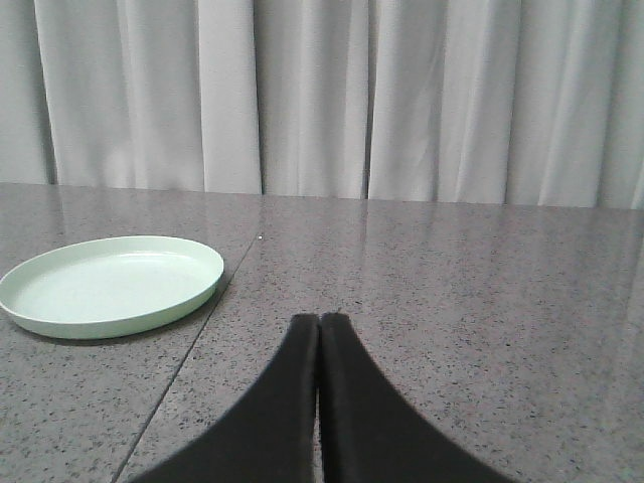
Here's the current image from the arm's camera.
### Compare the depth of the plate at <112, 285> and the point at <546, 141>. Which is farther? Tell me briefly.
It would be the point at <546, 141>.

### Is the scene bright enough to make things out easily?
Yes, the scene is evenly lit and easy to make out.

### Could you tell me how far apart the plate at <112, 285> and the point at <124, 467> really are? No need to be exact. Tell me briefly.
Just about 9 inches.

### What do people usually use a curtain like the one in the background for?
A curtain is normally used to block light or give privacy.

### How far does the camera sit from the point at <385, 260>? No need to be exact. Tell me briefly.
That's 21 inches.

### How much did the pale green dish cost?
I can't tell the dish's price from a photo.

